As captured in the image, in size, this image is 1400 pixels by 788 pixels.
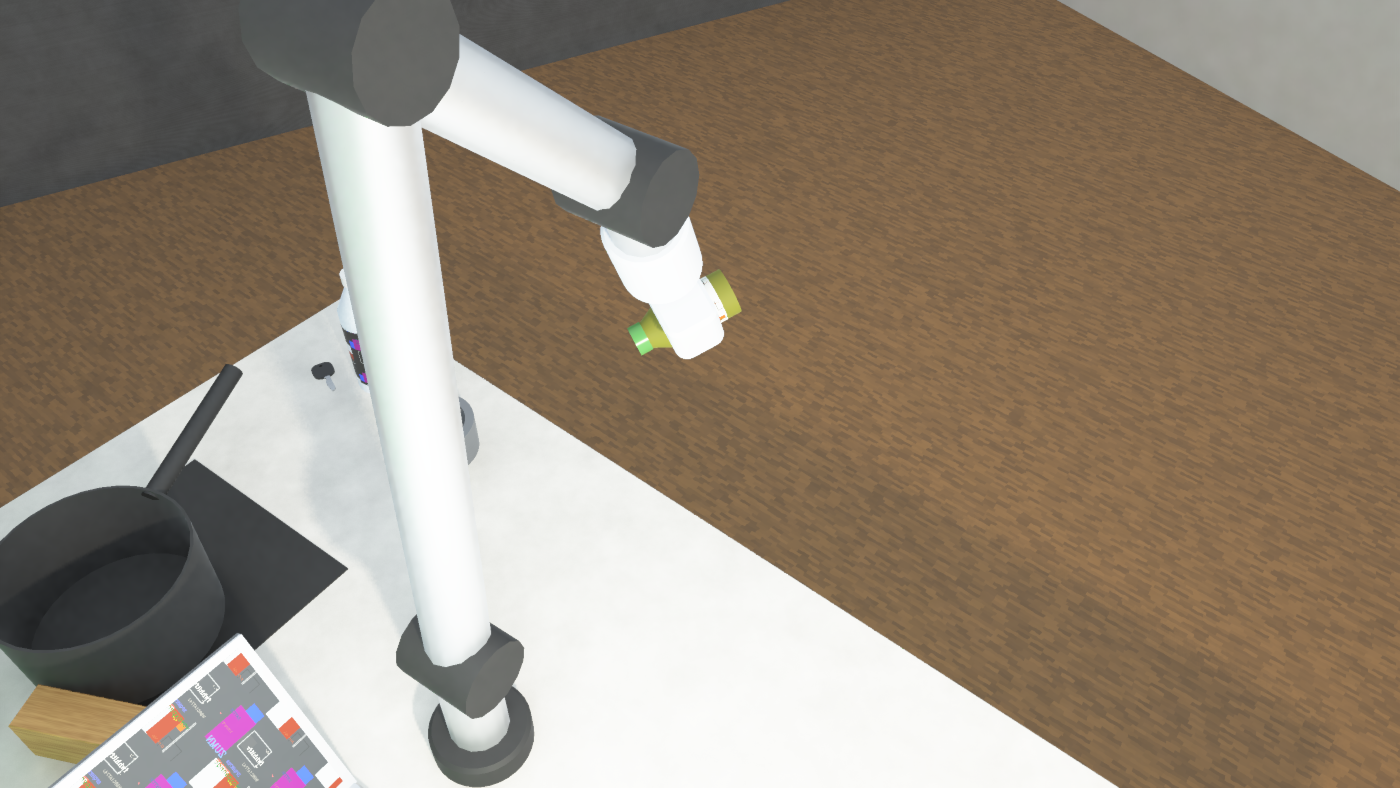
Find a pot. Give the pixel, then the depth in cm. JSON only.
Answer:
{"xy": [114, 580], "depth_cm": 116.7}

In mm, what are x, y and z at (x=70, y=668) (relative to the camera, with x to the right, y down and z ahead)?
(-592, 258, 1001)

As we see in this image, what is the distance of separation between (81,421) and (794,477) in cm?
167.5

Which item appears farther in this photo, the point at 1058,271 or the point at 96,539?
the point at 1058,271

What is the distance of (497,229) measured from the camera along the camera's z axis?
3.047 meters

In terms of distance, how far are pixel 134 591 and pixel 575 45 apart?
295.7 cm

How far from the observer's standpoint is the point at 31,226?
3.031m

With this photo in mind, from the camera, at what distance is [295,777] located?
3.168 ft

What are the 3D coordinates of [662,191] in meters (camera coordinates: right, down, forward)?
(-0.027, -0.145, 0.761)

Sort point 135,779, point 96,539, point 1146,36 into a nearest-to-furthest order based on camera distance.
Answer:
point 135,779
point 96,539
point 1146,36

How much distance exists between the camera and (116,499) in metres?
1.128

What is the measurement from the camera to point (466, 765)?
0.993 meters

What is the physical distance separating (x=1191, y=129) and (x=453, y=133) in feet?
11.214

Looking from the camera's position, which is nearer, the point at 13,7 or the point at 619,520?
the point at 619,520

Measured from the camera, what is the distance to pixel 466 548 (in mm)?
814

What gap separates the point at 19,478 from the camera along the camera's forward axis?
2.379 metres

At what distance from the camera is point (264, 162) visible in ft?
10.737

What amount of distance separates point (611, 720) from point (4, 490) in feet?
6.376
